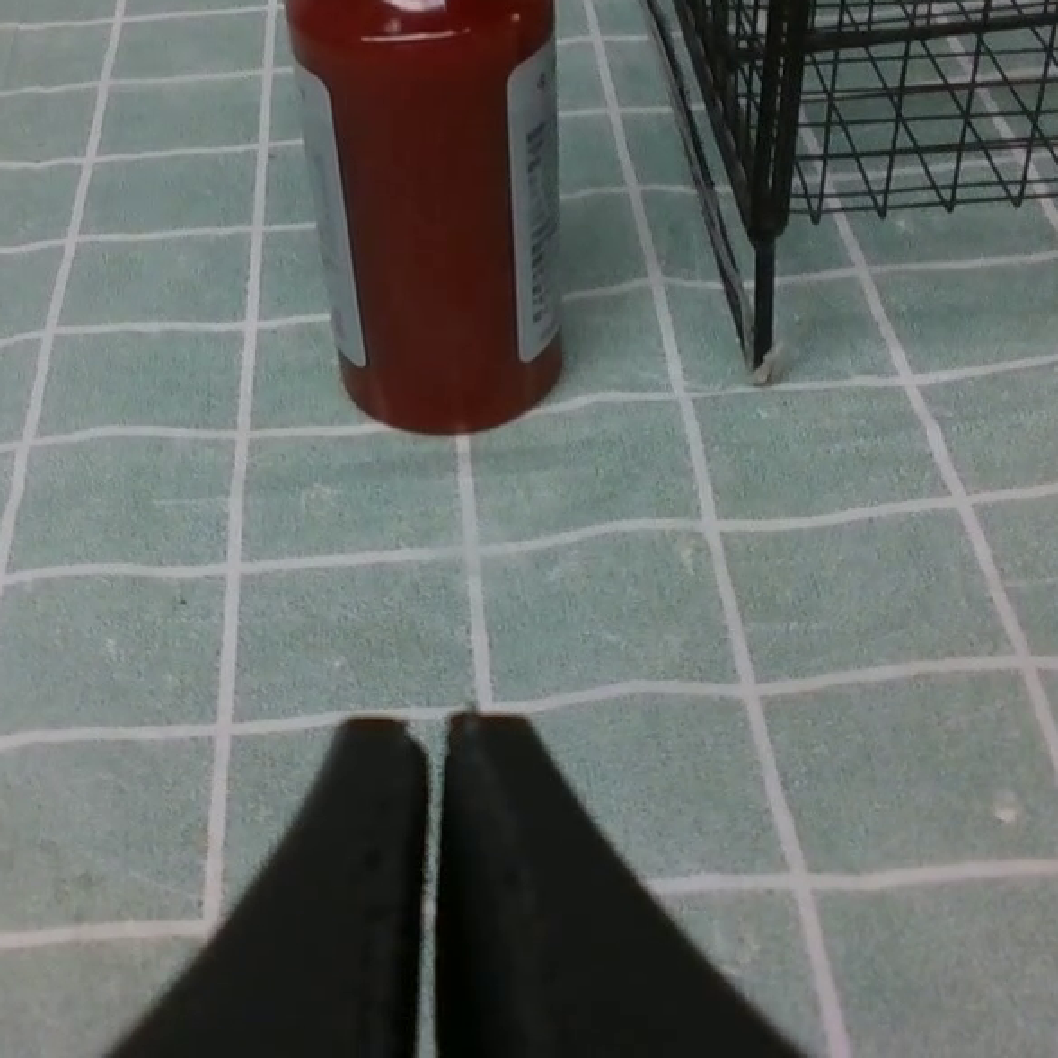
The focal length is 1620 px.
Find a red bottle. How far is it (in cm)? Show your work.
Location: (424, 144)
Edges: (301, 101), (556, 96)
Apparent size = √((556 - 301)² + (101 - 96)²) = 255 px
Real size ≈ 5.0 cm
Distance from the camera = focal length · real size / apparent size = 1620 · 5.0 / 255 = 31.8 cm
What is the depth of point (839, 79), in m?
0.455
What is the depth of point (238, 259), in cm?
41.5
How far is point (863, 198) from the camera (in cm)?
41.4
